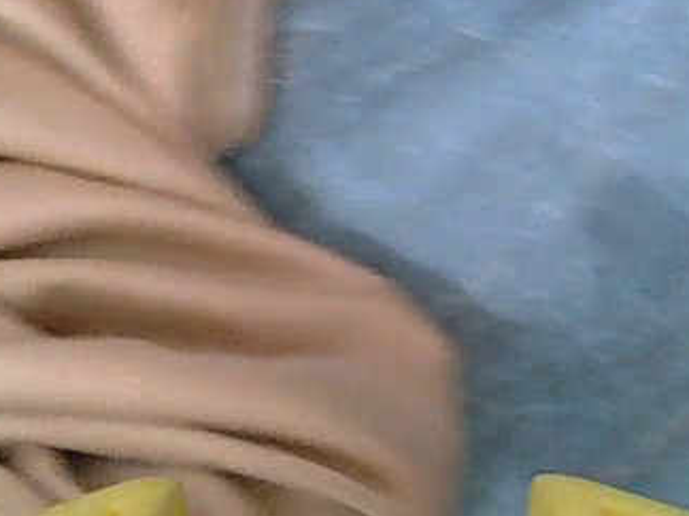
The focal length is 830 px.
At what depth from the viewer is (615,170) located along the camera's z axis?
165 millimetres

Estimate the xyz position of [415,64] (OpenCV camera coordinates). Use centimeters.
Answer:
(1.5, -4.2, 17.8)

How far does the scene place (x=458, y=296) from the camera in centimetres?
17.7

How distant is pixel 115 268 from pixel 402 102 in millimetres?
70

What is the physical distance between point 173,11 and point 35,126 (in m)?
0.04

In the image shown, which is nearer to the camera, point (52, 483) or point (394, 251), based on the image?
point (52, 483)

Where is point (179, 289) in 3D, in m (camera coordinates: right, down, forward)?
(-0.032, 0.006, 0.165)

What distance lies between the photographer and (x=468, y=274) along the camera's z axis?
176 millimetres

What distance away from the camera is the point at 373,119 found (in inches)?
7.17

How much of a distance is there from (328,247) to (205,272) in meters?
0.03

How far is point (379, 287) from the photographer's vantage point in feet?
0.55

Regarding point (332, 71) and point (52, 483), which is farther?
point (332, 71)

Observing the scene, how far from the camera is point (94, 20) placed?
18.0 centimetres

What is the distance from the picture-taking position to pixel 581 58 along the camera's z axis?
166mm

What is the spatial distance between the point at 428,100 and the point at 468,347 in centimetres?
5.3

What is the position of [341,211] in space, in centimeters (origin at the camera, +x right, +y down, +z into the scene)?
(-0.1, -1.1, 18.5)

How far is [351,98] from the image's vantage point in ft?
0.60

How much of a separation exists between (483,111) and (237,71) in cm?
5.6

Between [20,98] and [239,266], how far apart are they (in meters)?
0.06

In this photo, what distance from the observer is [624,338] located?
16.5cm
